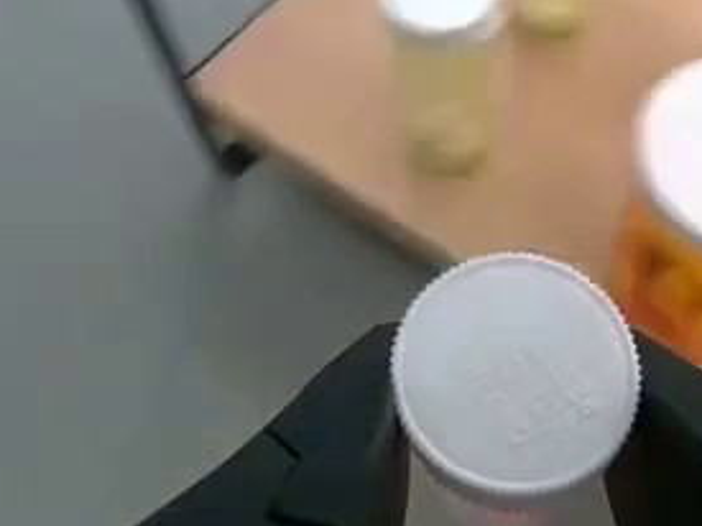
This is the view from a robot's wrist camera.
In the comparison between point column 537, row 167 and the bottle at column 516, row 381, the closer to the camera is the bottle at column 516, row 381.
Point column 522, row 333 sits 87 millimeters from the camera.
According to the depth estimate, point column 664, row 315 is 185 millimeters from the camera.
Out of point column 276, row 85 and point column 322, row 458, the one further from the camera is point column 276, row 85.
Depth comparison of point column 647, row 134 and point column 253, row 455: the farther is point column 647, row 134.
